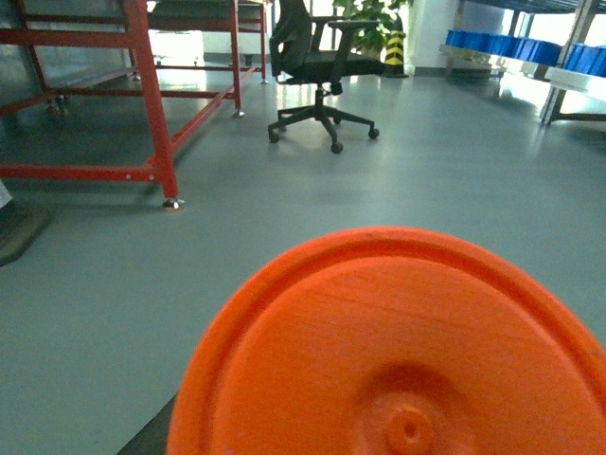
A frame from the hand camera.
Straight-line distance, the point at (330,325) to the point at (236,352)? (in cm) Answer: My estimate is 2.1 centimetres.
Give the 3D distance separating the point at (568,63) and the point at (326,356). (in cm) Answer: roughly 288.1 centimetres
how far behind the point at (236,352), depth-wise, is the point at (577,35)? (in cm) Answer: 225.4 centimetres, approximately.
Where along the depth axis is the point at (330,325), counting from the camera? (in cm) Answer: Looks like 8.1 centimetres.
